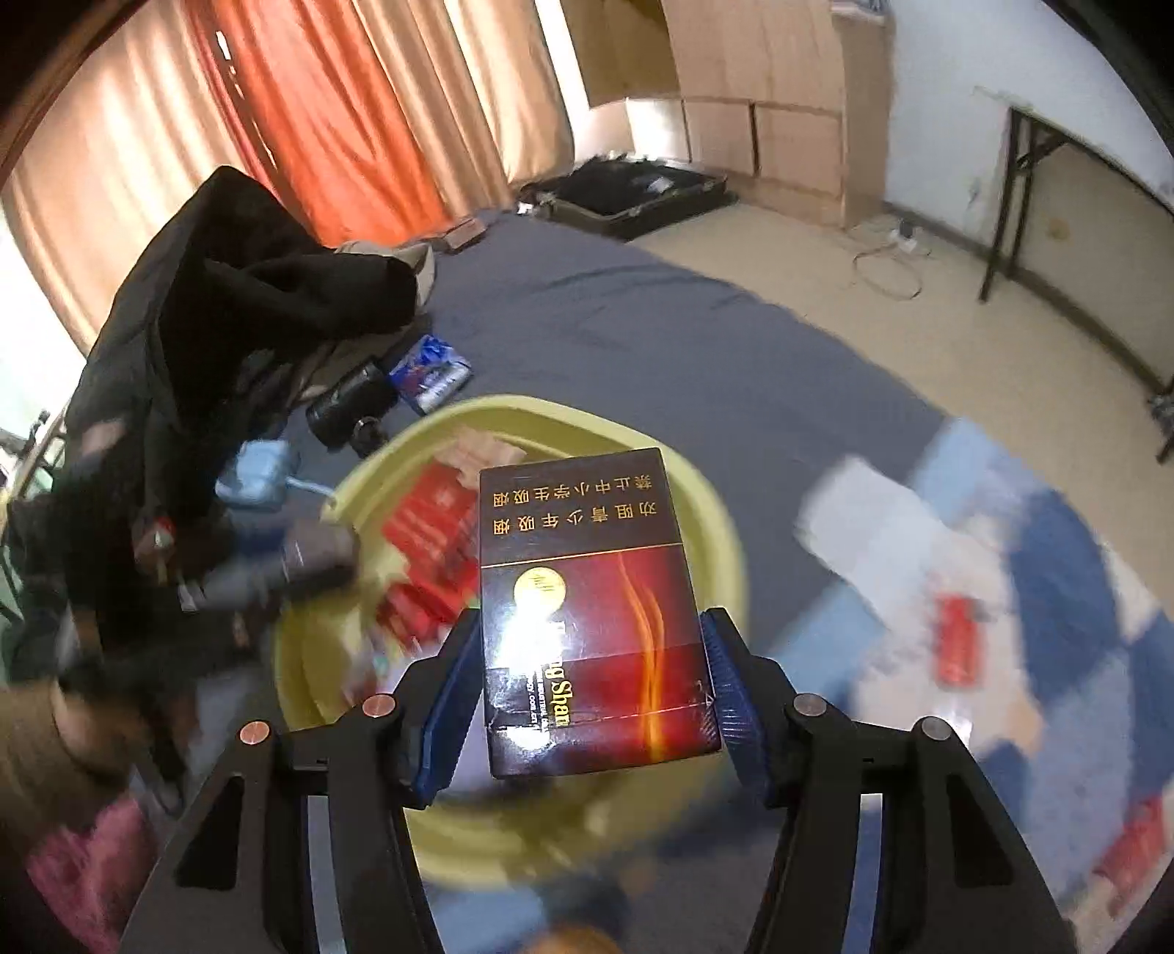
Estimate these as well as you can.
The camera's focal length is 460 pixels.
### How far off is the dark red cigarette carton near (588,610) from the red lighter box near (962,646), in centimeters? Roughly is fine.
19cm

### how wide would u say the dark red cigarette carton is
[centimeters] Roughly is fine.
5cm

